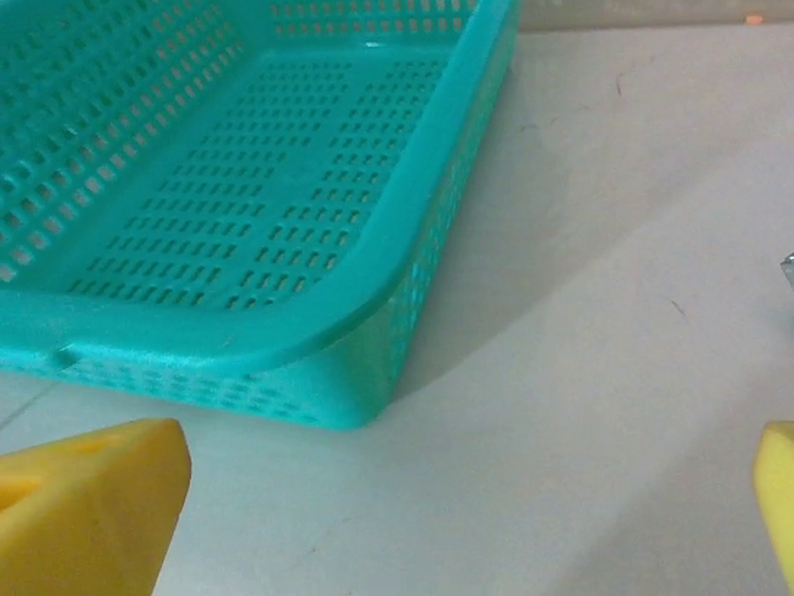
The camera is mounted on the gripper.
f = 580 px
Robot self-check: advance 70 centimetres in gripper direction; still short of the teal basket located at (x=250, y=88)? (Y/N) N
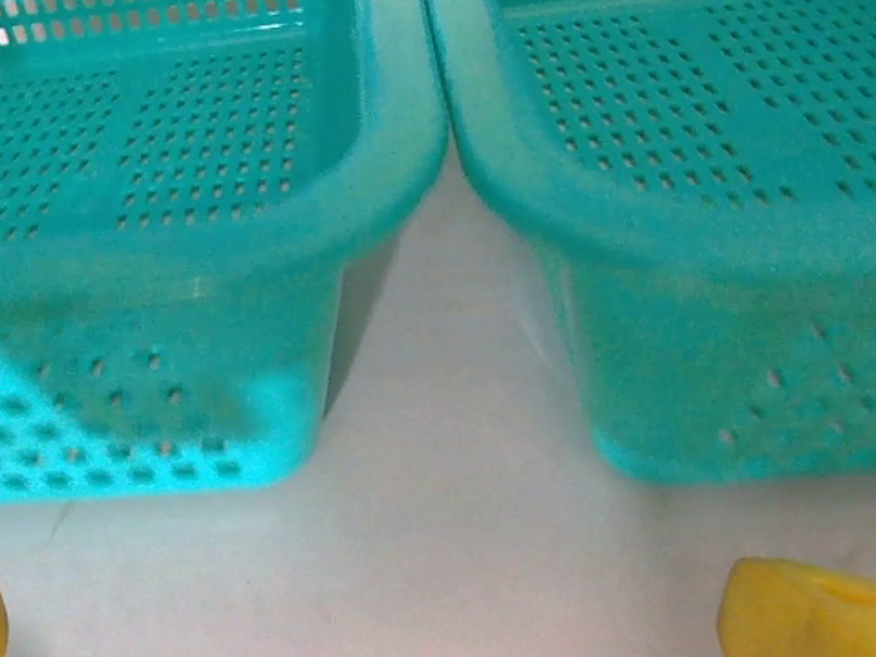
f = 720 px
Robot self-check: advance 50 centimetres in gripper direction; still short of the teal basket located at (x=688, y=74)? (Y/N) N
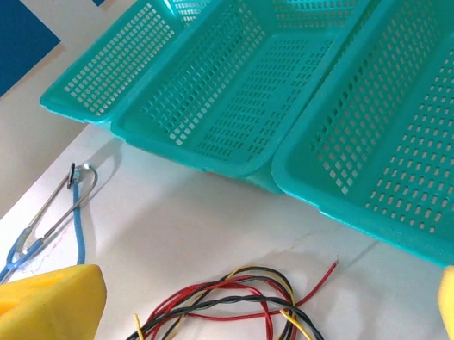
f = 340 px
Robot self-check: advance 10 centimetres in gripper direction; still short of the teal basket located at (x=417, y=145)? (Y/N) Y
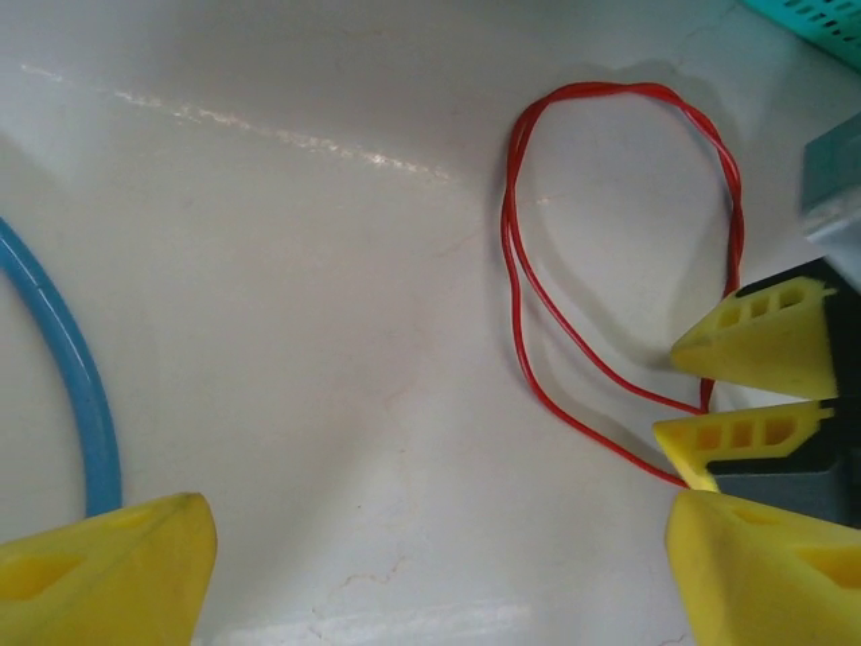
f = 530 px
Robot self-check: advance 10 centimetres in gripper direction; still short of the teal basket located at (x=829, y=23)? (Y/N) Y
